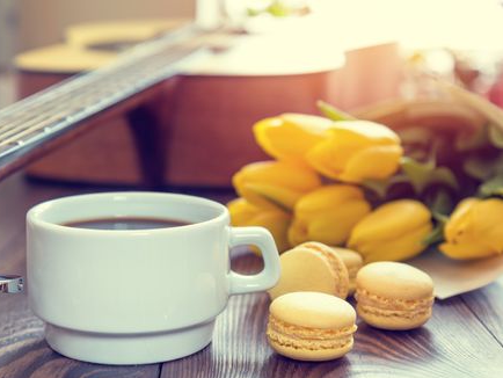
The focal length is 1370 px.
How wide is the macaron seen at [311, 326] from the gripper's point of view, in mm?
44 millimetres
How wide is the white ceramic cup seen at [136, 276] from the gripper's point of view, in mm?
84 millimetres
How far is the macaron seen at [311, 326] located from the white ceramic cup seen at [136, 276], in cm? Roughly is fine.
Looks like 9 centimetres.
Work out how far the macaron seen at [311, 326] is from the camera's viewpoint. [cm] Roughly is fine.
Around 69 centimetres.
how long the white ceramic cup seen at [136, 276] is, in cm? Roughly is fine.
It's 12 centimetres long.
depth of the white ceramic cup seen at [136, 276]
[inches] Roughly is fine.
Estimated at 26 inches.
